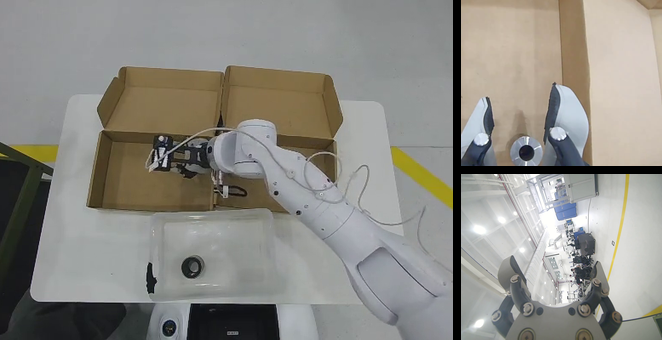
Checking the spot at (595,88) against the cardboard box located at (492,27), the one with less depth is the spot at (595,88).
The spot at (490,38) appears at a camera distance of 24 cm.
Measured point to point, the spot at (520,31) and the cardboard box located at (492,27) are 4 cm apart.
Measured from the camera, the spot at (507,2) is 26 cm away.
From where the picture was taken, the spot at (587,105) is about 20 cm away.
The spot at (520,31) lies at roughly 25 cm from the camera.
